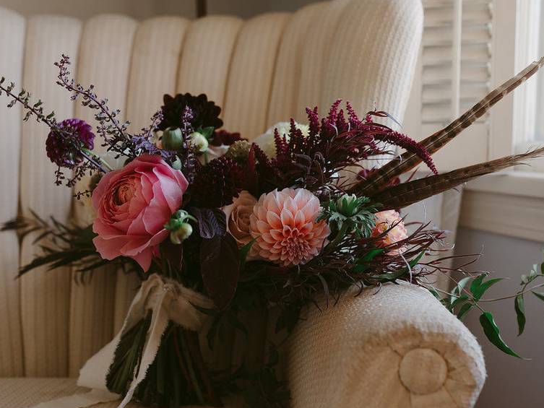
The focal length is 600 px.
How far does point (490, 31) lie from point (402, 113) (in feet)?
1.04

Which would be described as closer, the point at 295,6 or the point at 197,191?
the point at 197,191

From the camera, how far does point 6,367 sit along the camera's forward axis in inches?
43.9

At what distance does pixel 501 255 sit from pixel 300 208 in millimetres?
654

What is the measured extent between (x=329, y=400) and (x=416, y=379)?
0.33ft

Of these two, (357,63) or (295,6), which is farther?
(295,6)

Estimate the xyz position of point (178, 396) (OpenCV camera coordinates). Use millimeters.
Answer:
(-130, 268, 833)

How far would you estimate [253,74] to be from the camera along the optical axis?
1.20 m

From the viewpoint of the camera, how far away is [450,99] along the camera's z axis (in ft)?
3.91

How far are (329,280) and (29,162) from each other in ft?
2.24

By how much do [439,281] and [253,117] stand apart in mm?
500

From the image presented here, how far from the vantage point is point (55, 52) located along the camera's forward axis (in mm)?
1174

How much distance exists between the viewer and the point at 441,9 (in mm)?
1194

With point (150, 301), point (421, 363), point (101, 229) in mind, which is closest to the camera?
point (421, 363)

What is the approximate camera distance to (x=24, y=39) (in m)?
1.18

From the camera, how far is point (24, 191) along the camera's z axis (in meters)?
1.14

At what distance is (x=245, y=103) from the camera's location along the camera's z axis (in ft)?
3.91

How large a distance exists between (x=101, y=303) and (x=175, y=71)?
48cm

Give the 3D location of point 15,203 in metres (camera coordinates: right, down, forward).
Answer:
(-0.49, 0.00, 1.14)

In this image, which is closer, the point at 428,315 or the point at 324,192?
the point at 428,315

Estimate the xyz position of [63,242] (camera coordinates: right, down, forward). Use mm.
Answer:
(-395, 74, 1135)

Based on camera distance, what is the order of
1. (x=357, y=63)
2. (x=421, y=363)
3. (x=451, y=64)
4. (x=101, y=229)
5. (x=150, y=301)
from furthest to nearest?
(x=451, y=64)
(x=357, y=63)
(x=150, y=301)
(x=101, y=229)
(x=421, y=363)

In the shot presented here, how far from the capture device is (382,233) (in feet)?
2.30
